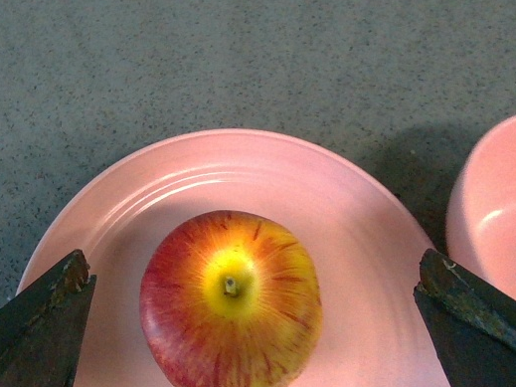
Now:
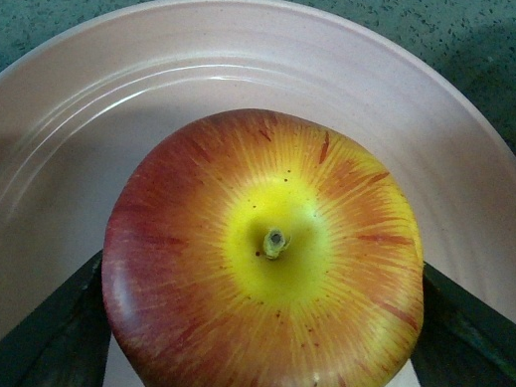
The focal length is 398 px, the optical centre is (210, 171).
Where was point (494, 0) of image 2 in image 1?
[413, 109]
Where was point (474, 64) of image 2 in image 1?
[402, 156]
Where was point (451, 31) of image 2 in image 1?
[383, 134]
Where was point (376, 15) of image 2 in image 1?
[328, 127]
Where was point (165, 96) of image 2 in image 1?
[183, 195]
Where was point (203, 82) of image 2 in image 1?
[208, 184]
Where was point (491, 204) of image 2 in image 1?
[406, 255]
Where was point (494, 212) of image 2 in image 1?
[408, 260]
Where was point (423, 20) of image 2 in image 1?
[362, 128]
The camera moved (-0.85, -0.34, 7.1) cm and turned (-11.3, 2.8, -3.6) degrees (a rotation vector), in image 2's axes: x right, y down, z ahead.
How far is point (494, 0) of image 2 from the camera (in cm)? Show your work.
Same point in image 1: (413, 109)
Lens distortion: small
Without the rotation = (413, 109) rotated by (11.3, -2.8, 3.6) degrees = (404, 41)
Disparity in x = 404 - 494 = -90 px
Pixels from centre = 404 - 210 = 194 px
Depth = (focal length * move right - pixels from centre * move ahead) / disparity = (398 * (-0.85) - 194 * 7.1) / (-90) = (-338.3 - 1377.4) / (-90) = -1715.7 / (-90) = 19.1 cm
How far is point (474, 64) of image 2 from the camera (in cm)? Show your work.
Same point in image 1: (402, 156)
Lens distortion: small
Without the rotation = (402, 156) rotated by (11.3, -2.8, 3.6) degrees = (386, 89)
Disparity in x = 386 - 474 = -88 px
Pixels from centre = 386 - 210 = 176 px
Depth = (focal length * move right - pixels from centre * move ahead) / disparity = (398 * (-0.85) - 176 * 7.1) / (-88) = (-338.3 - 1249.6) / (-88) = -1587.9 / (-88) = 18.0 cm
